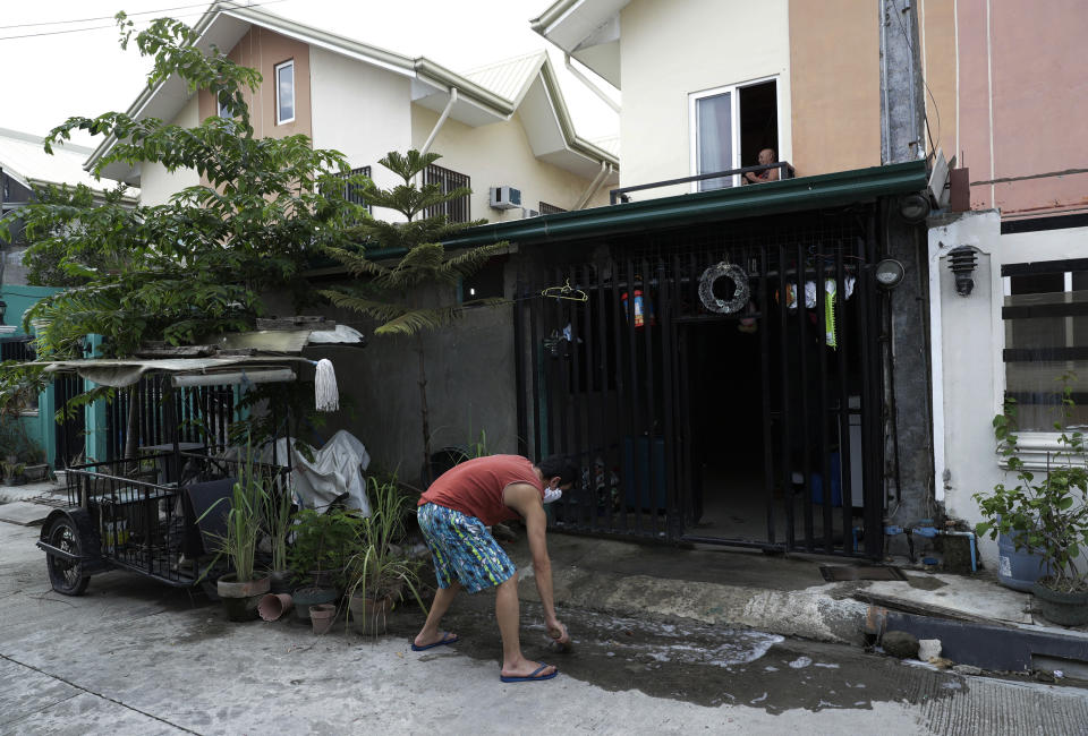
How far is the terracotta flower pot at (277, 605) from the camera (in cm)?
560.2
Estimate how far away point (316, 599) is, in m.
5.449
